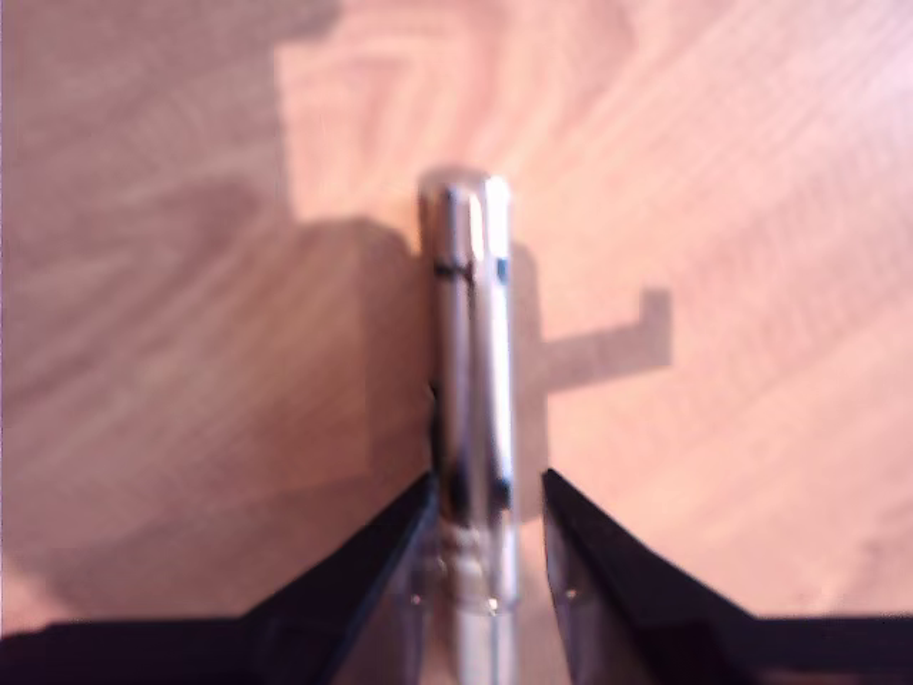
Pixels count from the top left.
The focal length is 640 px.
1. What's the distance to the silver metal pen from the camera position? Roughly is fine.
13 cm
